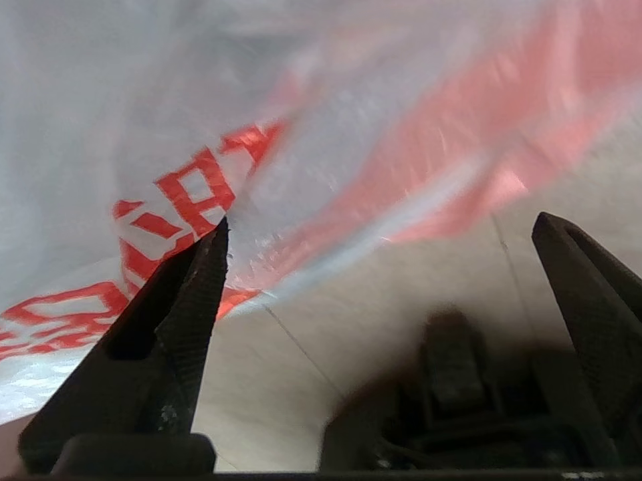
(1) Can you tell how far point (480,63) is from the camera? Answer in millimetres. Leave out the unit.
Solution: 324
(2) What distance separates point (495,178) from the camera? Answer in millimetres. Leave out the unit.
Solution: 422
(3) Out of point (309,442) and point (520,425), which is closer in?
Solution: point (520,425)
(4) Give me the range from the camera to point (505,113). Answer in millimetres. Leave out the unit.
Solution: 355
